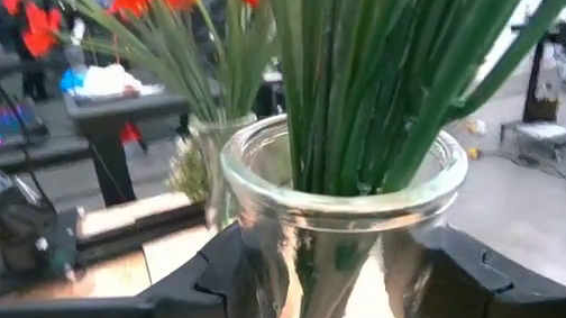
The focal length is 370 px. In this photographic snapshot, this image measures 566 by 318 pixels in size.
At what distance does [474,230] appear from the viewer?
200.8 centimetres

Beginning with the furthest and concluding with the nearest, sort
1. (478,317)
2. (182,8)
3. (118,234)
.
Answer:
(118,234), (182,8), (478,317)

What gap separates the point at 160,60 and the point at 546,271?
203.9cm

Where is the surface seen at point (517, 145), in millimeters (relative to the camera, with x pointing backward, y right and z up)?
(-3008, 2014, 116)

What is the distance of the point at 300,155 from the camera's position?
0.261 ft

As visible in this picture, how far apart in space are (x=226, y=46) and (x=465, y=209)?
2.314 m

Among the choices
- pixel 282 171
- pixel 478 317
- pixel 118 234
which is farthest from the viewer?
pixel 118 234

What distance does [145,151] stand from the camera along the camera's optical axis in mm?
3398

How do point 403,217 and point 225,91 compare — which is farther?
point 225,91

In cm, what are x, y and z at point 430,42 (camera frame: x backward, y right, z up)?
(-6.1, 2.6, 2.0)

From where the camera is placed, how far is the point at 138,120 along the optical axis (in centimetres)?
101.5

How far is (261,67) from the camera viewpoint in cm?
27.7

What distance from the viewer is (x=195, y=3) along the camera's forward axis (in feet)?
0.813

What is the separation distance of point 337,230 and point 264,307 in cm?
3.1

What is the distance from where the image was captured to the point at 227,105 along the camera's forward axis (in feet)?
0.906

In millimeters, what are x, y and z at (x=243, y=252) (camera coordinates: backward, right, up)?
(-77, -8, -20)

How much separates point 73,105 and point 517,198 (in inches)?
97.71

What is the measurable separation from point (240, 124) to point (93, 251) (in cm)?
46.4

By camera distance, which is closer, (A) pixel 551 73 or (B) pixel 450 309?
(B) pixel 450 309

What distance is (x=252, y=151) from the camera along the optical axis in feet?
0.300

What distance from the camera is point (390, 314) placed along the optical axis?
0.077m

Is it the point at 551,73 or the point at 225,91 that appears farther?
the point at 551,73
